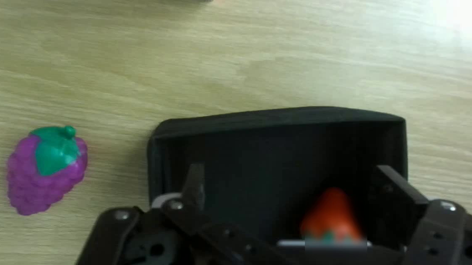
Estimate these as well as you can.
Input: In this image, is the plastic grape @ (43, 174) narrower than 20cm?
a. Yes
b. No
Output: a. Yes
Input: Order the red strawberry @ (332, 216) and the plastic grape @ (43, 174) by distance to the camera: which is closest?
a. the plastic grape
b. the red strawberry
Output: a. the plastic grape
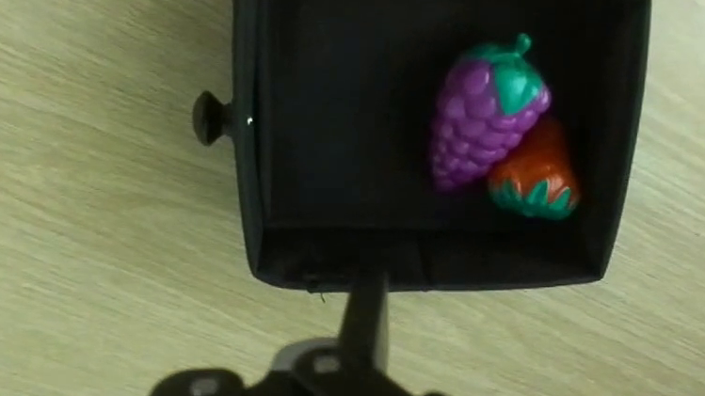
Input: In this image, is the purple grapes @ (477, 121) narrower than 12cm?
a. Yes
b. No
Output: a. Yes
